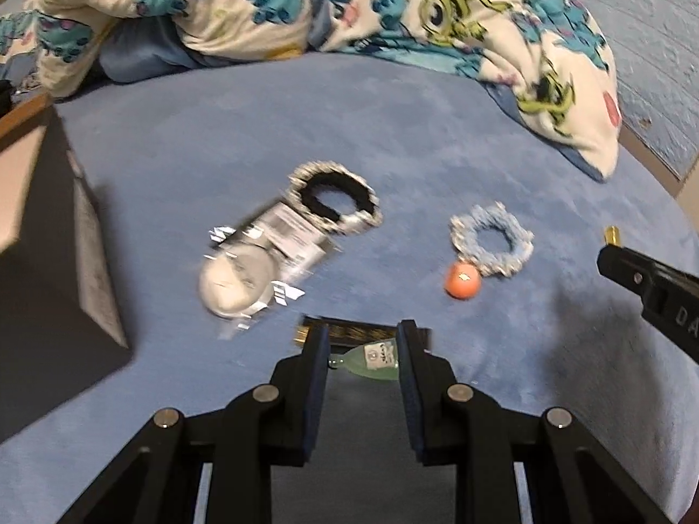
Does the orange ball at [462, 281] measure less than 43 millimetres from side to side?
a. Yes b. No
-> a
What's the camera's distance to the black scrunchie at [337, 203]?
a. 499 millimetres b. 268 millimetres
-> b
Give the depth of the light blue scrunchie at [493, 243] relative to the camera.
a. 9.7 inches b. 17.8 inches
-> a
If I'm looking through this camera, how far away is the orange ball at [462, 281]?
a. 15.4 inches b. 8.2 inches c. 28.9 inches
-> b
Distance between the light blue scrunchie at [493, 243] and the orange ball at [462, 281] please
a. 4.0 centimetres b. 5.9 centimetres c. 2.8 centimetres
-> b
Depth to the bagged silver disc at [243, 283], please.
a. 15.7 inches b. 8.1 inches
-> b
